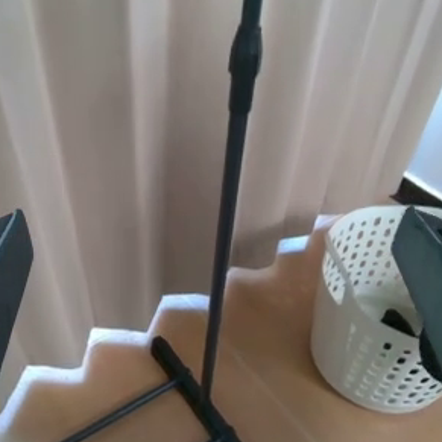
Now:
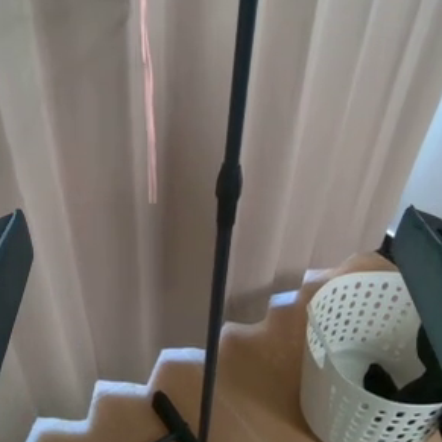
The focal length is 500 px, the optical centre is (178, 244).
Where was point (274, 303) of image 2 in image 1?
[283, 248]
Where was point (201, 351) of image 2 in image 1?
[204, 297]
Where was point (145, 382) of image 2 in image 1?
[144, 329]
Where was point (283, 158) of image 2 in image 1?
[298, 70]
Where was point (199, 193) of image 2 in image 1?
[204, 107]
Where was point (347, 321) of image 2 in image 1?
[363, 262]
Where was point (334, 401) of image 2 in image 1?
[353, 342]
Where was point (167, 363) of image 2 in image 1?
[168, 310]
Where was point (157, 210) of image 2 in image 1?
[155, 123]
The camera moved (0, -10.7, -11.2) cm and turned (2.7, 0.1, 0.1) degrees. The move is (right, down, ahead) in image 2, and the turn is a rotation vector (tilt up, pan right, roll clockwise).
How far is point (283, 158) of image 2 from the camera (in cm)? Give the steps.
Match in image 1: (298, 70)
Lens distortion: small
With the camera's turn undone = (298, 70) rotated by (-2.7, -0.1, -0.1) degrees = (295, 96)
Disparity in y = 96 − 158 = -62 px
Pixels from centre = 96 − 244 = -148 px
Depth = (focal length × move down − pixels from centre × move ahead) ÷ disparity = (500 × (-10.7) − (-148) × (-11.2)) ÷ (-62) = (-5350 − 1657.6) ÷ (-62) = -7007.6 ÷ (-62) = 113.0 cm
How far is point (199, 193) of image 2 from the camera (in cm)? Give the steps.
Match in image 1: (204, 107)
Lens distortion: small
With the camera's turn undone = (204, 107) rotated by (-2.7, -0.1, -0.1) degrees = (203, 132)
Disparity in y = 132 − 193 = -61 px
Pixels from centre = 132 − 244 = -112 px
Depth = (focal length × move down − pixels from centre × move ahead) ÷ disparity = (500 × (-10.7) − (-112) × (-11.2)) ÷ (-61) = (-5350 − 1254.4) ÷ (-61) = -6604.4 ÷ (-61) = 108.3 cm
